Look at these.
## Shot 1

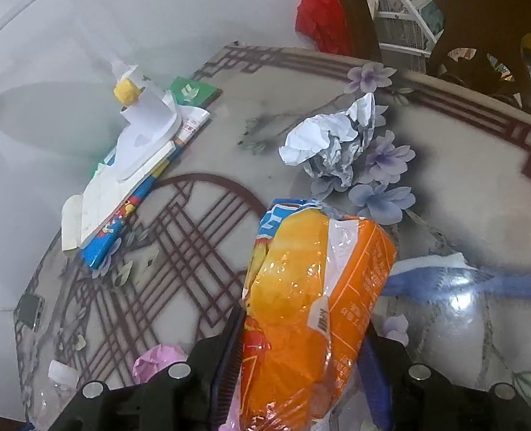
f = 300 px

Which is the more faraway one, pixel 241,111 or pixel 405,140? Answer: pixel 241,111
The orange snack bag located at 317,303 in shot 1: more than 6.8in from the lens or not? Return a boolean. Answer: False
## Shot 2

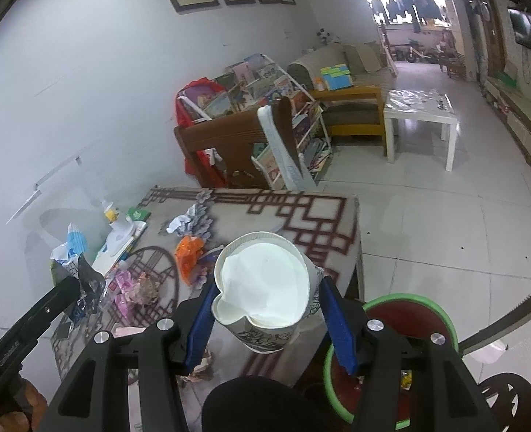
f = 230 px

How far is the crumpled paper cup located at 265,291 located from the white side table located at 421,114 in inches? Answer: 64.5
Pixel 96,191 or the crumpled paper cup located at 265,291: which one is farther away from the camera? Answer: pixel 96,191
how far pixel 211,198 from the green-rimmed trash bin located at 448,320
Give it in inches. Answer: 26.2
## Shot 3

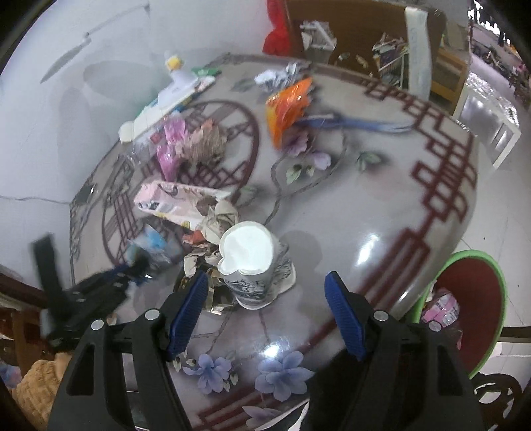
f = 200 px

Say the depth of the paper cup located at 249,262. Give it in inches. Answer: 5.9
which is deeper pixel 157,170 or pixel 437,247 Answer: pixel 157,170
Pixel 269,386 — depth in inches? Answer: 6.7
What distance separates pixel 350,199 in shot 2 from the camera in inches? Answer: 17.1
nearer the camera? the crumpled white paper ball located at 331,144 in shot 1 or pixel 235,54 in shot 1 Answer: crumpled white paper ball located at 331,144 in shot 1
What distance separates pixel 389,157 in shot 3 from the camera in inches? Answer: 9.3
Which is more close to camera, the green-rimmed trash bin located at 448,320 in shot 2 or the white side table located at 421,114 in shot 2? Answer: green-rimmed trash bin
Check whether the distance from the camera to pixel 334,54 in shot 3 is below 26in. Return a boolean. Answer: True
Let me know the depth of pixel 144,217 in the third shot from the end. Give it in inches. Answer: 15.7
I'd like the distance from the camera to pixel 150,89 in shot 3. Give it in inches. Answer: 21.7
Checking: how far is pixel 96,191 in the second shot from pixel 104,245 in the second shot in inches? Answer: 9.1
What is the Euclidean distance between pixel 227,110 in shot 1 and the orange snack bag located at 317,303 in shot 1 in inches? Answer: 15.8
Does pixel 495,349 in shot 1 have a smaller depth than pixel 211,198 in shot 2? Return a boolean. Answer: True
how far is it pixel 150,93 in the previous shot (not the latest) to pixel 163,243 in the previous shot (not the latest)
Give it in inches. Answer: 30.9
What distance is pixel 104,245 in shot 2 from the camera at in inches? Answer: 29.8
